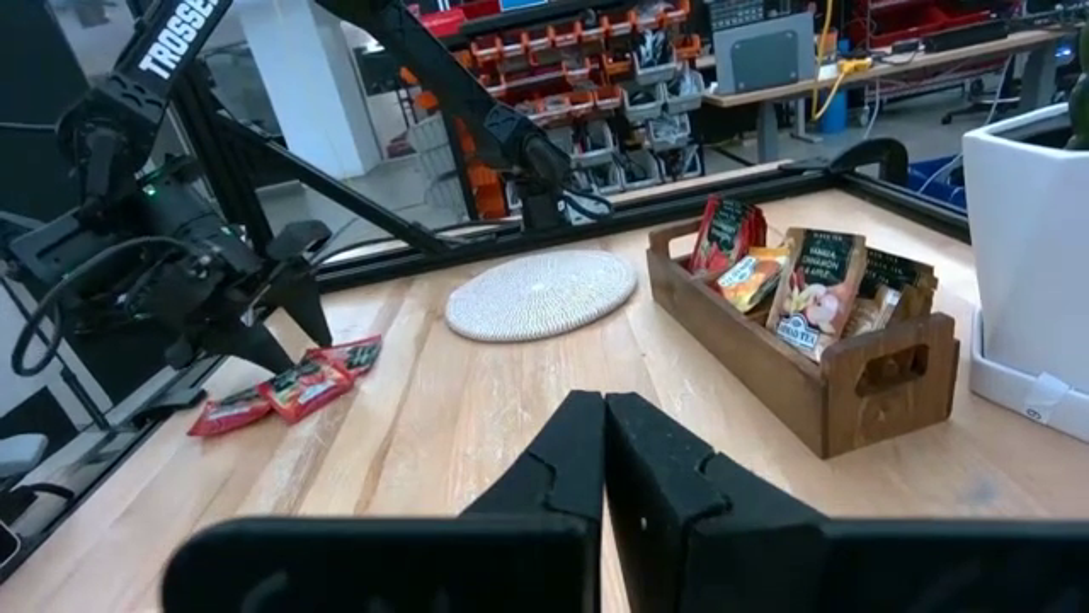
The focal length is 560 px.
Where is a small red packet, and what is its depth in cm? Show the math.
Location: (303, 389)
Endpoints: (273, 407), (338, 367)
Apparent span = √((338 - 273)² + (407 - 367)²) = 76 px
Real span ≈ 6.1 cm
Depth = focal length × real span / apparent span = 560 × 6.1 / 76 = 44.9 cm
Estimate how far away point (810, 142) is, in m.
3.095
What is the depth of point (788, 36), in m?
1.915
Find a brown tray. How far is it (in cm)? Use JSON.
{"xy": [853, 401], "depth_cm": 28.6}
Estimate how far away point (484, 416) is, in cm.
39.6
